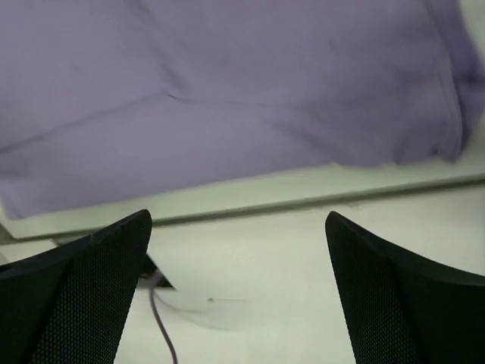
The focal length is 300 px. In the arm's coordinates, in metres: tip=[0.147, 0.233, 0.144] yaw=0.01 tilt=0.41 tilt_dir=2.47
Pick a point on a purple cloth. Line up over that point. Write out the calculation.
Purple cloth: pixel (132, 98)
Where the gripper would land: (293, 115)
Error right in the picture ≈ -0.163 m
Error up in the picture ≈ -0.003 m
Picture right, in the arm's axes = (cos(yaw), sin(yaw)) = (cos(0.01), sin(0.01)) = (1.000, 0.010)
Picture up, in the arm's axes = (-sin(yaw), cos(yaw)) = (-0.010, 1.000)
Move = error right × picture right + error up × picture up = -0.163 × (1.000, 0.010) + (-0.003) × (-0.010, 1.000) = (-0.163, -0.005) m
Goal = tip + move = (0.147, 0.233) + (-0.163, -0.005) = (-0.016, 0.228) m
Distance to move = √((-0.163)² + (-0.005)²) = 0.163 m
Lined up before moving (within 0.02 m)? 0.163 ≥ 0.02, so no
